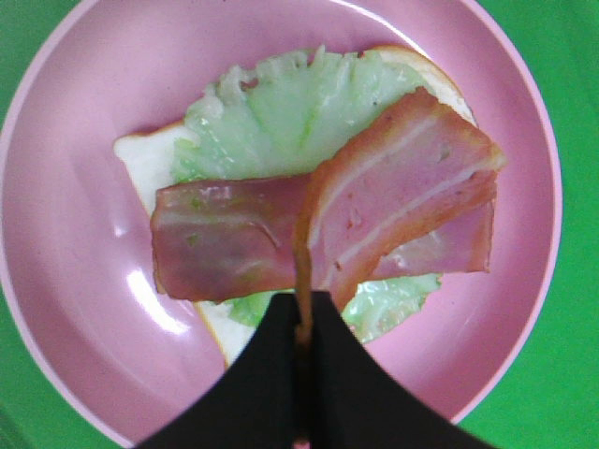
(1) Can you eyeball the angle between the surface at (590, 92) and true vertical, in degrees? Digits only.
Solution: 90
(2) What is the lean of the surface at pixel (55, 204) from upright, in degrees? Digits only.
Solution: 43
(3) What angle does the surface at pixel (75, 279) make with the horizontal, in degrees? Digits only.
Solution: 43
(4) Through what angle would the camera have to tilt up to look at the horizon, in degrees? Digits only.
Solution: 77
